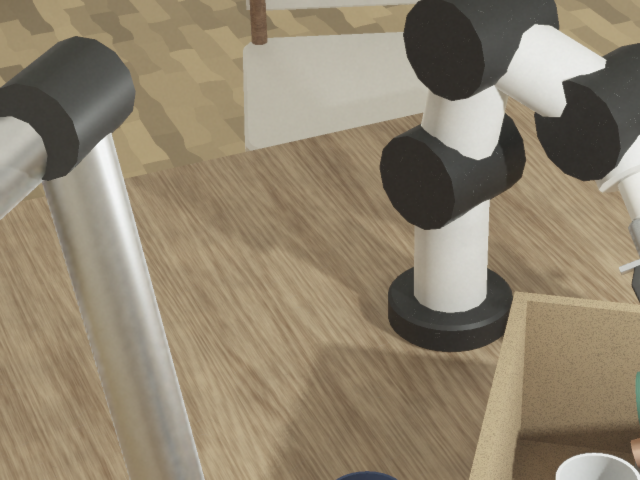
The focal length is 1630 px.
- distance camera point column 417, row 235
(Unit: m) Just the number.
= 1.74
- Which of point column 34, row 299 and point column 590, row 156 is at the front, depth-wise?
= point column 590, row 156
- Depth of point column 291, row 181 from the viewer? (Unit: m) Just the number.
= 2.08
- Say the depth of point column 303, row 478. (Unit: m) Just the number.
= 1.59
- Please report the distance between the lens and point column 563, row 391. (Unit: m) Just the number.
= 1.58
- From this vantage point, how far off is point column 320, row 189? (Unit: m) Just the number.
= 2.06
